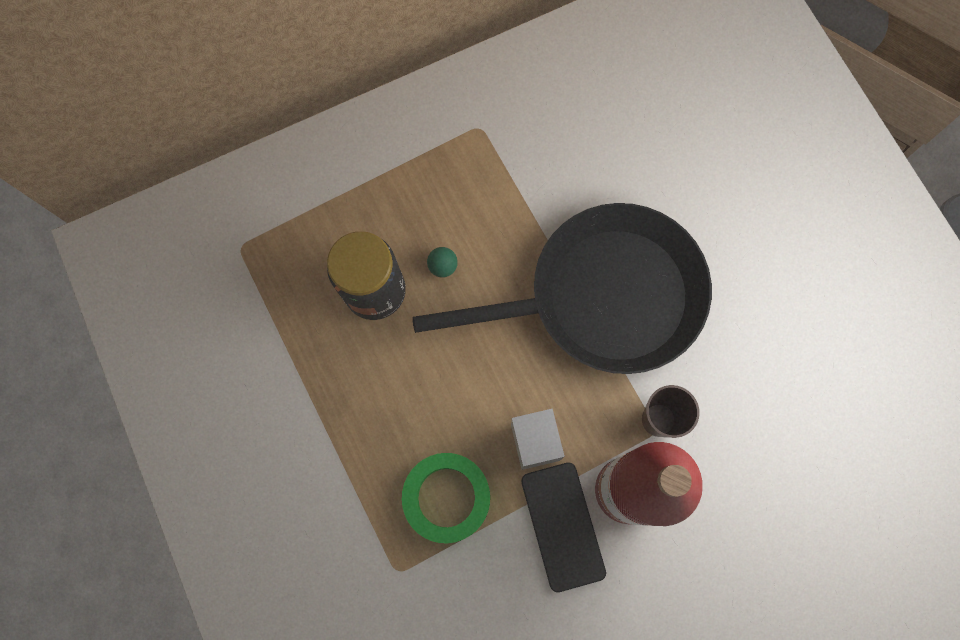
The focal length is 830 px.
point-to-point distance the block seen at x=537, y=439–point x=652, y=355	8.4 inches
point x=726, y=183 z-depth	47.4 inches
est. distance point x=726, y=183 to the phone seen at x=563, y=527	21.3 inches
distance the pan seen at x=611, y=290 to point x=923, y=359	17.1 inches
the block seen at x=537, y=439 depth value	41.0 inches
